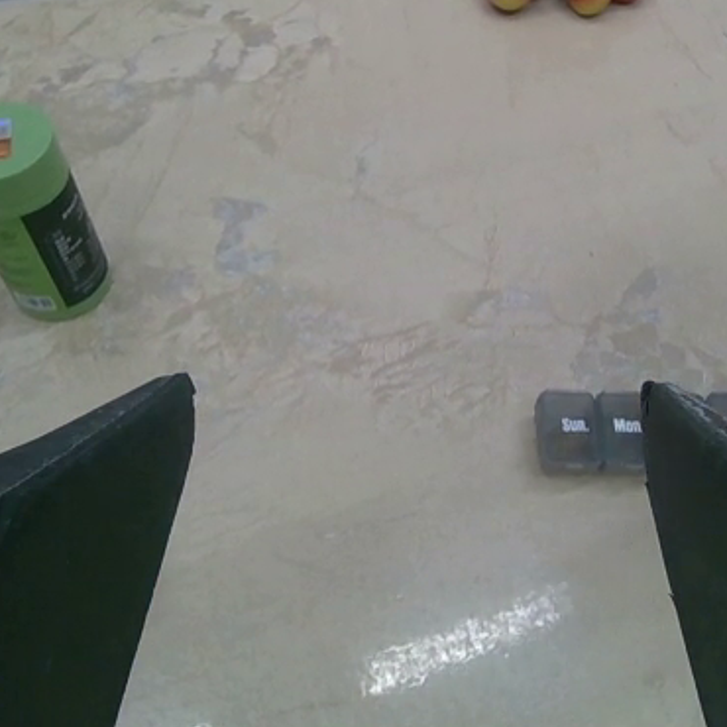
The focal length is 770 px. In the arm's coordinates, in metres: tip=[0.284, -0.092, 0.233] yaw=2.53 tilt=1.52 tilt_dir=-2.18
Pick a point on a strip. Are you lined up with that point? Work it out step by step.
Strip: at (602, 433)
Where the gripper would land if it went straight down: (394, 661)
Offset right in the picture: about 0.095 m
Offset up in the picture: about 0.097 m
Picture right, in the arm's axes = (cos(yaw), sin(yaw)) = (cos(2.53), sin(2.53)) = (-0.819, 0.574)
Picture up, in the arm's axes = (-sin(yaw), cos(yaw)) = (-0.574, -0.819)
Move = offset right * picture right + offset up * picture up = 0.095 * (-0.819, 0.574) + 0.097 * (-0.574, -0.819) = (-0.133, -0.025) m
New position = tip + move = (0.284, -0.092) + (-0.133, -0.025) = (0.151, -0.117) m
Distance to move = sqrt((-0.133)^2 + (-0.025)^2) = 0.135 m
Lined up (within 0.02 m)? 0.135 >= 0.02, so no
